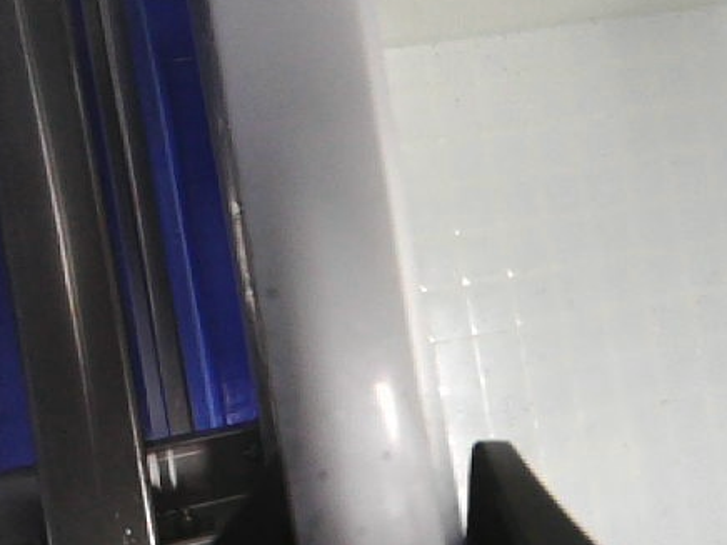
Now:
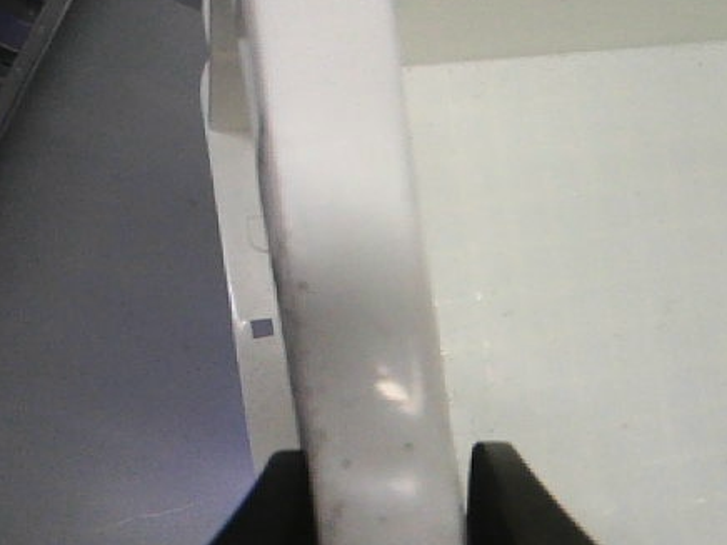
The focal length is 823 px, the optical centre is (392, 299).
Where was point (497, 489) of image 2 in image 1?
on the gripper
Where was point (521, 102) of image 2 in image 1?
[540, 63]
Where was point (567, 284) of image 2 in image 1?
[587, 257]
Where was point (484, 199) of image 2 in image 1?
[500, 168]
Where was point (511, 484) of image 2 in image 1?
on the gripper
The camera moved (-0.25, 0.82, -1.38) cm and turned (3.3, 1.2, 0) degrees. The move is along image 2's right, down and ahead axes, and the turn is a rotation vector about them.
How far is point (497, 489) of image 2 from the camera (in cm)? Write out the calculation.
Same point in image 1: it moves with the camera, so can't triangulate
Estimated depth: about 10.2 cm
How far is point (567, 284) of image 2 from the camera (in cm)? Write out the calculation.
Same point in image 1: (587, 257)
Lens distortion: small
With the camera's turn undone = (587, 257) rotated by (-3.3, -1.2, 0) degrees = (569, 305)
Parallax in y = 305 - 284 = 21 px
Pixels from centre = 305 - 299 = 6 px
Depth = (focal length * move down - pixels from centre * move ahead) / parallax = (823 * 0.82 - 6 * (-1.38)) / 21 = (674.86 - (-8.28)) / 21 = 683.14 / 21 = 32.5 cm
